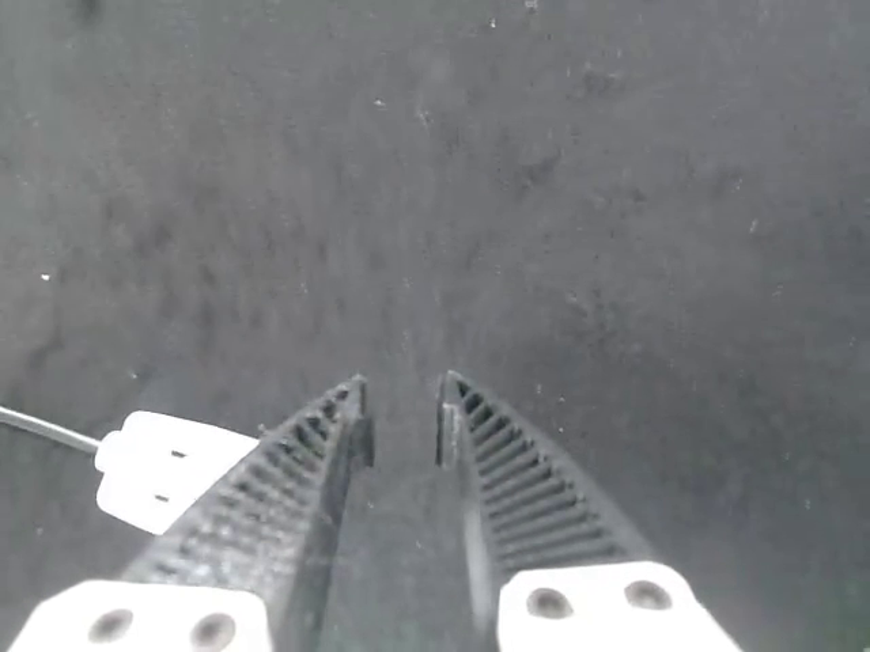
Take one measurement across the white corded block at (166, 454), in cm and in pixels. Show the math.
Real span ≈ 3.3 cm
Endpoints: (105, 511), (201, 422)
Apparent span = √((201 - 105)² + (511 - 422)²) = 131 px
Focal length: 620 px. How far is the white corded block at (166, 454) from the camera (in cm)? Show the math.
Distance from the camera = focal length × real span / apparent span = 620 × 3.3 / 131 = 15.6 cm
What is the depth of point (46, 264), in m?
0.201
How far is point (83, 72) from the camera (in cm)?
21.8
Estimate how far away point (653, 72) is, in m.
0.195
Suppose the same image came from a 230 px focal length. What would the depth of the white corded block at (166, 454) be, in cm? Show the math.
Distance from the camera = focal length × real span / apparent span = 230 × 3.3 / 131 = 5.8 cm
